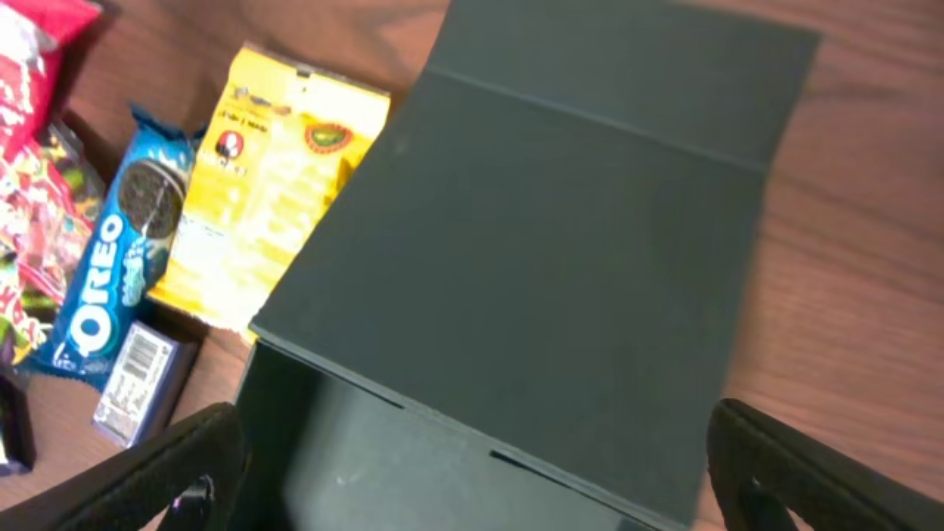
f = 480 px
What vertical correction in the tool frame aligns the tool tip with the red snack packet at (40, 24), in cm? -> up by 8.5cm
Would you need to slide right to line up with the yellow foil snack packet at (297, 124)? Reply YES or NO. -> NO
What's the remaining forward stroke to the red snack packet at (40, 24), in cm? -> 28.4cm
